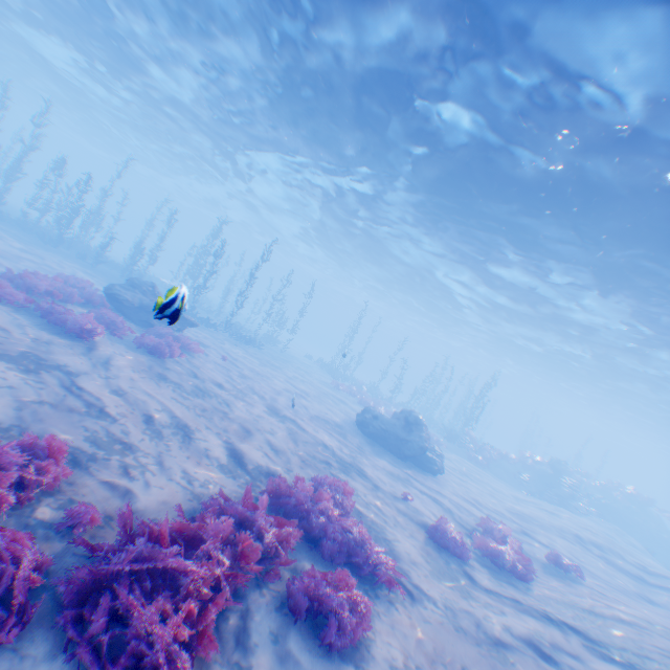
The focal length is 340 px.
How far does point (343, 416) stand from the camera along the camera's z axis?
19.0m

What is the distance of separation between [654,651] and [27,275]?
1995 centimetres

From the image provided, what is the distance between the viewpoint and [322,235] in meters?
35.7

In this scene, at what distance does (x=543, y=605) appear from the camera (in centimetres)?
795

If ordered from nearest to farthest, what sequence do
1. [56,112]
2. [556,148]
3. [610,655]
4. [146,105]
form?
[610,655]
[556,148]
[146,105]
[56,112]

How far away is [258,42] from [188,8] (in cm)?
327

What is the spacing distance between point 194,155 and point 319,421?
98.8 feet

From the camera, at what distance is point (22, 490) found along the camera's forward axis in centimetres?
436

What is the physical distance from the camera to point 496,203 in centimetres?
1554

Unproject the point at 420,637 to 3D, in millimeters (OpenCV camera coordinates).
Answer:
(1405, 4973, 5516)

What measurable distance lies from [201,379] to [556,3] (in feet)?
46.9

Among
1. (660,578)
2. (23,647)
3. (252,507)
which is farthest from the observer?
(660,578)

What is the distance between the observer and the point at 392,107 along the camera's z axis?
13164mm

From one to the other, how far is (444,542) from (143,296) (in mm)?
15753

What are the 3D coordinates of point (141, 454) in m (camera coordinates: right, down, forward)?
(-3.65, 2.27, 6.33)

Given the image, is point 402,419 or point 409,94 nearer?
point 409,94

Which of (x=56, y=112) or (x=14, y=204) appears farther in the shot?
(x=56, y=112)

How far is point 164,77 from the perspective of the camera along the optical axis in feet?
67.1

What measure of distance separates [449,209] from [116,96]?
1153 inches

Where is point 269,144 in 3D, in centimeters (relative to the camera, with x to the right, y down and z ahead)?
(-426, -1237, 2181)

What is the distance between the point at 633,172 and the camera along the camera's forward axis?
34.6 ft

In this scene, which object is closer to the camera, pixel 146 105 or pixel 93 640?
pixel 93 640

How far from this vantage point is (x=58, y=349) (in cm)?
873
